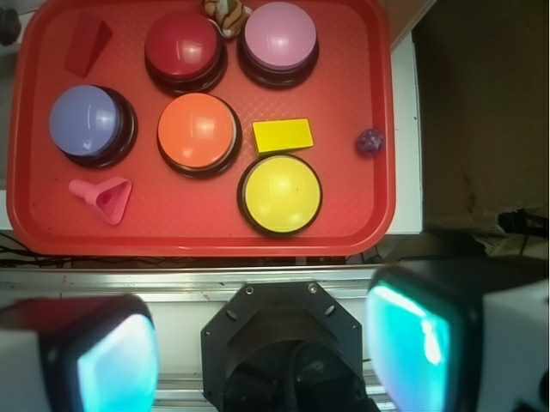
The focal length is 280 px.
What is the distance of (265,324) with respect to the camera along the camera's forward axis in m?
0.225

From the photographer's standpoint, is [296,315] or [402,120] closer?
[296,315]

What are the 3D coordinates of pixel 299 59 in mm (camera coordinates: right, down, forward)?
(37, -144, 266)

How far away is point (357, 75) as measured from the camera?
0.304m

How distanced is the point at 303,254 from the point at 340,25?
0.257 m

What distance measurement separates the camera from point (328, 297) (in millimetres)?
263

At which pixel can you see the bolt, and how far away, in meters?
[104, 197], 0.268 meters

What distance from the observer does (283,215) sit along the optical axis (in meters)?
0.262

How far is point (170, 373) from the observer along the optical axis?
0.285 metres

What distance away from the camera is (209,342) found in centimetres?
25.5

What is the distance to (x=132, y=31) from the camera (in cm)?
29.6

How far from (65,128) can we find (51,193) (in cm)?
7.7

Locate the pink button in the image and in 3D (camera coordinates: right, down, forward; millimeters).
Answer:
(279,39), at (18, -163, 264)

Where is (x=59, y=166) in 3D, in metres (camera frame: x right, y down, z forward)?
(-0.214, -0.046, 0.289)

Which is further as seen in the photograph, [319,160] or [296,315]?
[319,160]

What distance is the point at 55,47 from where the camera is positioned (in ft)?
0.961

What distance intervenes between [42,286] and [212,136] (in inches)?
8.73

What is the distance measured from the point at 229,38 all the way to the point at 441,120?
24.6cm
